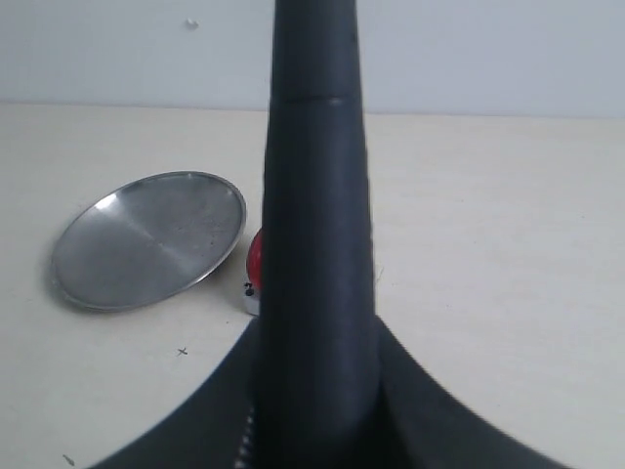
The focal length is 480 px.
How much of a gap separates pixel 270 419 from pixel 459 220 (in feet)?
1.344

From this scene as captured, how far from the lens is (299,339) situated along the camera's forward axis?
0.075 m

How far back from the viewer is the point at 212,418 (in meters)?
0.072

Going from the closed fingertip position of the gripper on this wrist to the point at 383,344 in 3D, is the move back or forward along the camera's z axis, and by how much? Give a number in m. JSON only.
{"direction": "back", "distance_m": 0.027}

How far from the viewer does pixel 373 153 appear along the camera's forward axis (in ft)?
1.826

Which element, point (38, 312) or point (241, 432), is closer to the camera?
point (241, 432)

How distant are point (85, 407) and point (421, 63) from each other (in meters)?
0.484

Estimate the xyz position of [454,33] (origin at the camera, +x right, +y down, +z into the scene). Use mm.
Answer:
(157, -200, 531)

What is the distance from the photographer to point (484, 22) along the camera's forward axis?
0.514 metres

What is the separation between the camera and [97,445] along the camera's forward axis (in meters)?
0.349

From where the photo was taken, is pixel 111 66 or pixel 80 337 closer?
pixel 80 337

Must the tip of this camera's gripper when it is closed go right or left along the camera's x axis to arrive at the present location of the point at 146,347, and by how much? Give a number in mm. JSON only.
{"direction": "left", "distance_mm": 138}

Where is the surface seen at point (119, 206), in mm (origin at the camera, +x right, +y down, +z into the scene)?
(-211, -11, 534)

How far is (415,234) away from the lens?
0.449m

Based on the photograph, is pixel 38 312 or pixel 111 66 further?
pixel 111 66

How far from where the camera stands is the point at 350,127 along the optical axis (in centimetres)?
8.3

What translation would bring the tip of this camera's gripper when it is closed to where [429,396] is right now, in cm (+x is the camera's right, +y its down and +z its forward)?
(1.7, -0.6, -4.4)

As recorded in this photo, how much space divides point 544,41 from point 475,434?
0.543 meters

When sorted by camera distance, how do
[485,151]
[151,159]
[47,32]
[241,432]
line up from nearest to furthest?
[241,432] < [485,151] < [151,159] < [47,32]

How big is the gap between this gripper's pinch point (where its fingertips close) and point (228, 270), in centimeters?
34.1

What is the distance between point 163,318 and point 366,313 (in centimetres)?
37.7

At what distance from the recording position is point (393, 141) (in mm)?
569

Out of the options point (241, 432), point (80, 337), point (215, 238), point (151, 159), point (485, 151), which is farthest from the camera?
point (151, 159)

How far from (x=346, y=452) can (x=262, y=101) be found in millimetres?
633

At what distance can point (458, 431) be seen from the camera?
6.7 cm

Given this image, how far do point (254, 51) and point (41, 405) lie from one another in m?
0.449

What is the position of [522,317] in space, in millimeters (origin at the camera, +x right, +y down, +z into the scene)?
(161, 77, 369)
